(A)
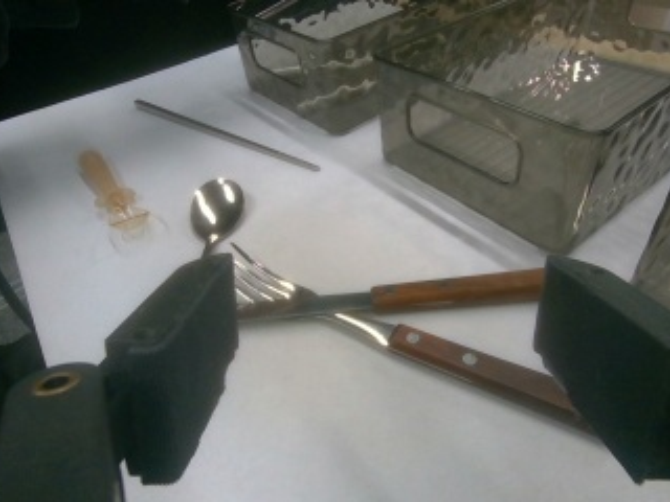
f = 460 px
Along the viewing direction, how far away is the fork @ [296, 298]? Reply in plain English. The camera depth at the fork @ [296, 298] is 0.243 m.
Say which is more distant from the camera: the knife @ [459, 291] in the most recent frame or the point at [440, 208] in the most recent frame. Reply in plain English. Comparing how far the knife @ [459, 291] in the most recent frame and the point at [440, 208] in the most recent frame are from the camera, the farther is the point at [440, 208] in the most recent frame.
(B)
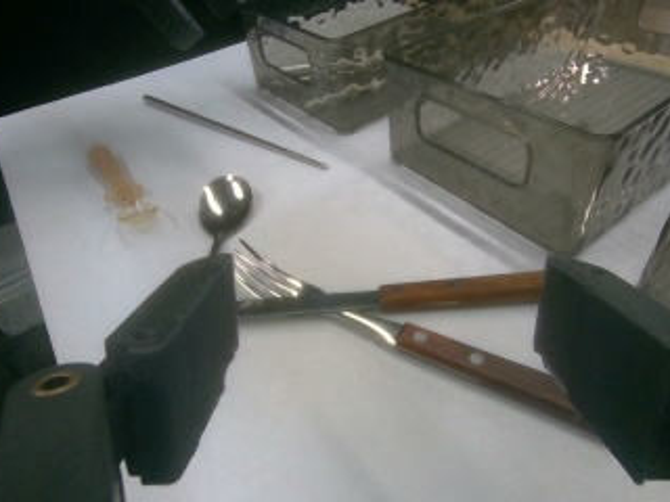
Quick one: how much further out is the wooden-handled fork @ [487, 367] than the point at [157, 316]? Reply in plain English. With the point at [157, 316] set to zero depth, the wooden-handled fork @ [487, 367] sits at 0.119 m.
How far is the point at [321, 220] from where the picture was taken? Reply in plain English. In this image, the depth of the point at [321, 220] is roughly 0.295 m.
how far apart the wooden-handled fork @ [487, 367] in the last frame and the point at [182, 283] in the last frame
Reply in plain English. The distance of the wooden-handled fork @ [487, 367] in the last frame from the point at [182, 283] in the last frame is about 0.149 m.
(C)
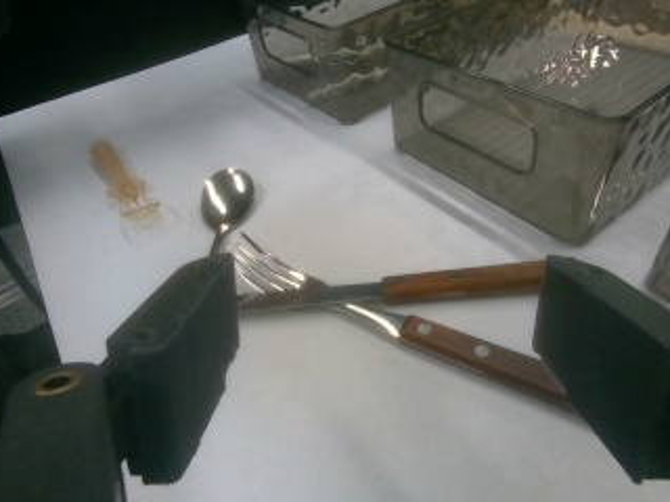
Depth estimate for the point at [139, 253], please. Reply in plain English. In this image, the depth of the point at [139, 253] is roughly 0.287 m.
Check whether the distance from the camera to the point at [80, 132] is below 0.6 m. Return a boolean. true
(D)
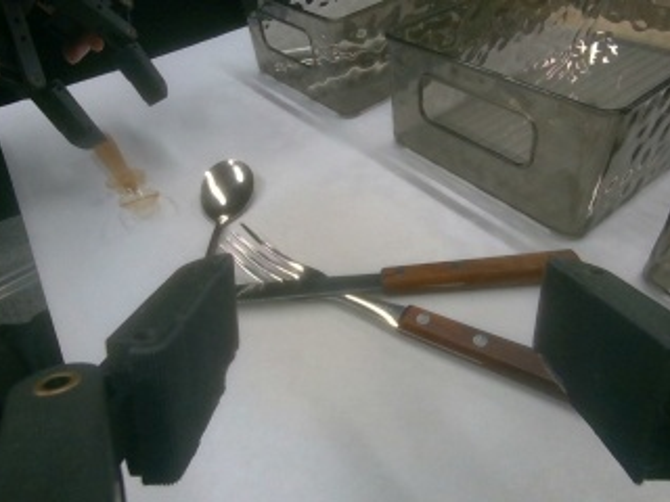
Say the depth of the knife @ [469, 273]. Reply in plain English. The camera sees the knife @ [469, 273] at a depth of 0.221 m.
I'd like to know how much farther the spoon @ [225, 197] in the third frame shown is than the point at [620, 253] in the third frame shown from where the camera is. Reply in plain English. The spoon @ [225, 197] in the third frame shown sits deeper in the scene than the point at [620, 253] in the third frame shown, by 0.068 m.
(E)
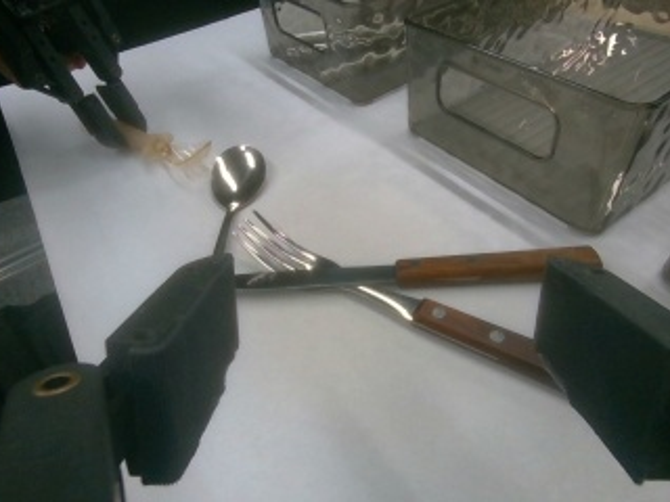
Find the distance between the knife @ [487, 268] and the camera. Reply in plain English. The depth of the knife @ [487, 268] is 0.217 m.
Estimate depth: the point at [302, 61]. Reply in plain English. The point at [302, 61] has a depth from the camera of 0.394 m.
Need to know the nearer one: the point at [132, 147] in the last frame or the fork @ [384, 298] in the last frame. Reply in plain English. Between the point at [132, 147] in the last frame and the fork @ [384, 298] in the last frame, the one that comes first in depth is the fork @ [384, 298] in the last frame.
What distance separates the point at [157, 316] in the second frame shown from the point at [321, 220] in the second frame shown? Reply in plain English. Measured in 3D, the distance from the point at [157, 316] in the second frame shown to the point at [321, 220] in the second frame shown is 0.223 m.
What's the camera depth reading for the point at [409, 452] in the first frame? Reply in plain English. The point at [409, 452] in the first frame appears at a camera distance of 0.180 m.
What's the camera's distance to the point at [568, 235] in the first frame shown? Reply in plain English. The point at [568, 235] in the first frame shown appears at a camera distance of 0.235 m.
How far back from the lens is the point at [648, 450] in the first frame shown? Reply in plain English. The camera sees the point at [648, 450] in the first frame shown at a depth of 0.070 m.
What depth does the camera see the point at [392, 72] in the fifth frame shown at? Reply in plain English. The image puts the point at [392, 72] in the fifth frame shown at a depth of 0.352 m.
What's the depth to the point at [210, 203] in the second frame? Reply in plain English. The estimated depth of the point at [210, 203] in the second frame from the camera is 0.303 m.
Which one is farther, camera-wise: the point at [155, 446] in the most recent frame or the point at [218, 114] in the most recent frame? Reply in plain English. Of the point at [155, 446] in the most recent frame and the point at [218, 114] in the most recent frame, the more remote from the camera is the point at [218, 114] in the most recent frame.
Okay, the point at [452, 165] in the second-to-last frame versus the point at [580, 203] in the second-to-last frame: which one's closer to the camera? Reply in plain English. Of the point at [452, 165] in the second-to-last frame and the point at [580, 203] in the second-to-last frame, the camera is closer to the point at [580, 203] in the second-to-last frame.
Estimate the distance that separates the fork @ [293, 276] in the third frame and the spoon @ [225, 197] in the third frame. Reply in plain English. The spoon @ [225, 197] in the third frame lies at a distance from the fork @ [293, 276] in the third frame of about 0.085 m.
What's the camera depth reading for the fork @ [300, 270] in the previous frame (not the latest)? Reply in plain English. Looking through the camera, the fork @ [300, 270] in the previous frame (not the latest) is about 0.250 m away.
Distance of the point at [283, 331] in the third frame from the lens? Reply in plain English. Along the camera's viewing axis, the point at [283, 331] in the third frame is 0.227 m out.
